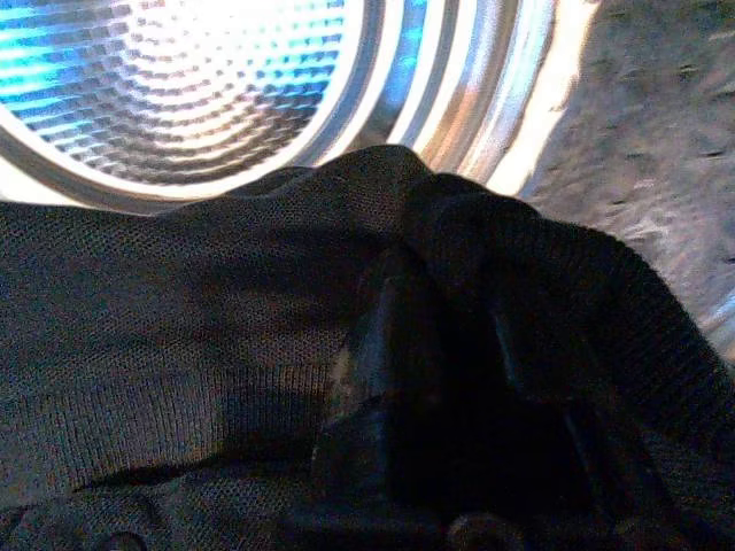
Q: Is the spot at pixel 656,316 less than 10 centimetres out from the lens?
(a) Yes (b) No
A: a
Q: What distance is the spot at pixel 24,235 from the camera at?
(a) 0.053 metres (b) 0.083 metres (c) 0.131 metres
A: b
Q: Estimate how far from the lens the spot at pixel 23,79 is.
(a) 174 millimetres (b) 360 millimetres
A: b
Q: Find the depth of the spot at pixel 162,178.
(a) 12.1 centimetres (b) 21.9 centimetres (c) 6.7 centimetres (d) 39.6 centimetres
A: d
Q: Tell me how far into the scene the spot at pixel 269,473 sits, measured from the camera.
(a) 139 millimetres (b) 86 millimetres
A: b
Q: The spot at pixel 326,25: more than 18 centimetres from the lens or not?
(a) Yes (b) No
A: a
